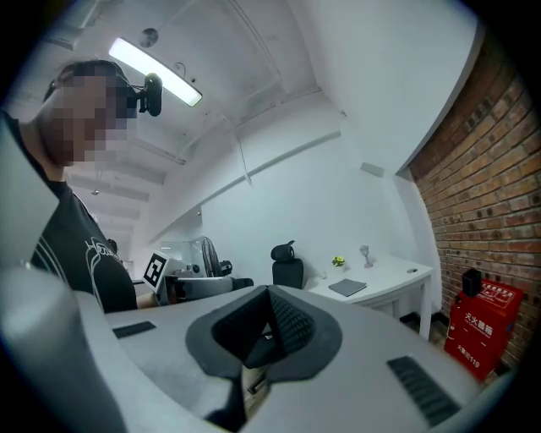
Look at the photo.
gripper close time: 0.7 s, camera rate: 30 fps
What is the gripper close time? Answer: The gripper close time is 0.7 s.
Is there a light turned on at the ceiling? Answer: Yes, a long bright light is on at the ceiling.
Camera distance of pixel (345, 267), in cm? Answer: 102.4
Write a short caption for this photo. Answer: A wide-angle view of a white room with a person on the left and a brick wall on the right.
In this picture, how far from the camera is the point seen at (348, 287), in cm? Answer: 63.2
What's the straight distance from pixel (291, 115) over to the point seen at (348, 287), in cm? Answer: 195.5
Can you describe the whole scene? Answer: A fisheye camera looks across a pale surface into a white-walled room, with a dark gripper part in the foreground. A person in a dark shirt with a blurred face is on the left, and a black chair and a white table stand farther back. On the right, a red box with white writing sits by a brick wall.
